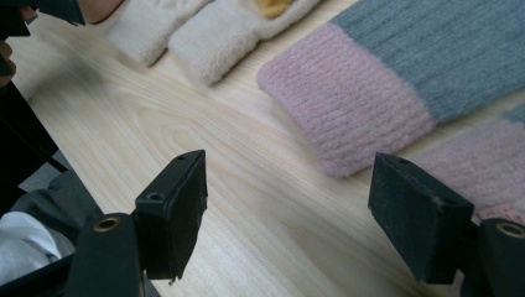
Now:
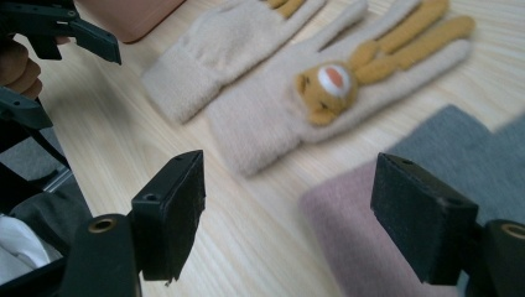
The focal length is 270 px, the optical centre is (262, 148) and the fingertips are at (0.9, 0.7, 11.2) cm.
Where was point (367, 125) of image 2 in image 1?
[320, 11]
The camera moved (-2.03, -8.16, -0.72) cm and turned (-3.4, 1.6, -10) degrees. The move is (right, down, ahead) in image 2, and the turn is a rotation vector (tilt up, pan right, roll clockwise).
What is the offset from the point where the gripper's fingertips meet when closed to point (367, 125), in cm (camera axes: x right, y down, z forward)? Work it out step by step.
Match in image 1: (320, 11)
Lens distortion: small
Corrected for the turn = (320, 11) rotated by (3.4, -1.6, 10) degrees = (339, 3)
Parallax in y = 3 - 125 = -122 px
Pixels from centre = 3 - 148 = -145 px
Depth = (focal length * move down - pixels from centre * move ahead) / parallax = (270 * (-8.16) - (-145) * (-0.72)) / (-122) = (-2203.2 - 104.4) / (-122) = -2307.6 / (-122) = 18.9 cm
Right of the camera = (x - centre x) * depth / focal length = (367 - 262) * 18.9 / 270 = 7.3 cm
Down from the camera = (y - centre y) * depth / focal length = (125 - 148) * 18.9 / 270 = -1.6 cm
From the fingertips = (right, down, depth) - fingertips = (7.3, -1.6, 18.9) - (0.9, 0.7, 11.2) = (6.4, -2.3, 7.7) cm
If I closed now, would that point be between the fingertips? no
